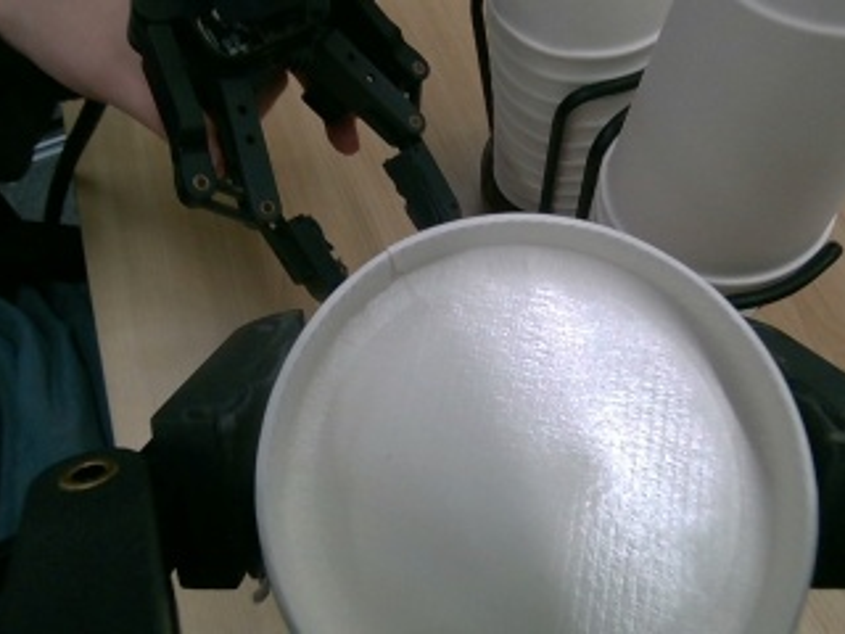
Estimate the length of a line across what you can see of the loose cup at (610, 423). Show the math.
Actual span: about 6.7 cm
Edge pixels: (262, 423), (801, 423)
Span in pixels = 801 - 262 = 539 px
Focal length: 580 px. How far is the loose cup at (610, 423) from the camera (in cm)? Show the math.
Distance from the camera = focal length * actual span / span in pixels = 580 * 6.7 / 539 = 7.2 cm
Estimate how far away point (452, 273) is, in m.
0.08
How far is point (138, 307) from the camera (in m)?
0.37
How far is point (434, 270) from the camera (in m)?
0.08
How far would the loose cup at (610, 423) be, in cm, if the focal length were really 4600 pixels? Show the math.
Distance from the camera = focal length * actual span / span in pixels = 4600 * 6.7 / 539 = 57.2 cm
